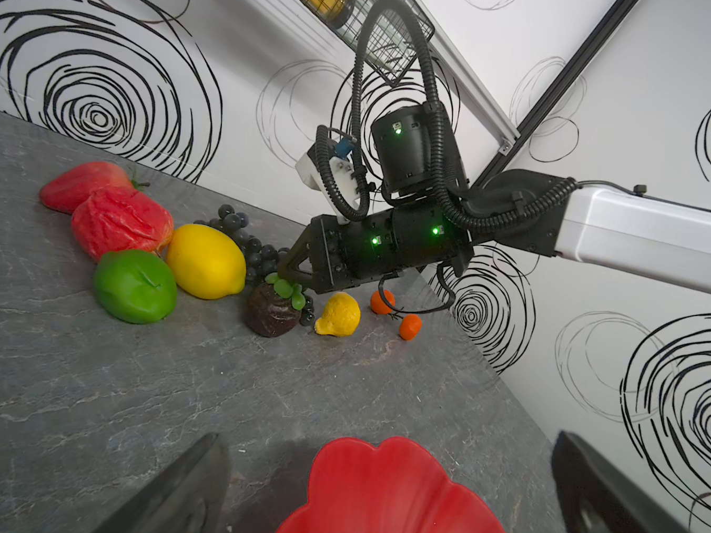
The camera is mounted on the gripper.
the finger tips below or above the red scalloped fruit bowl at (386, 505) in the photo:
above
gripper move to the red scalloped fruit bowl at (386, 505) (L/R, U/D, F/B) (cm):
0.2 left / 24.1 down / 12.0 forward
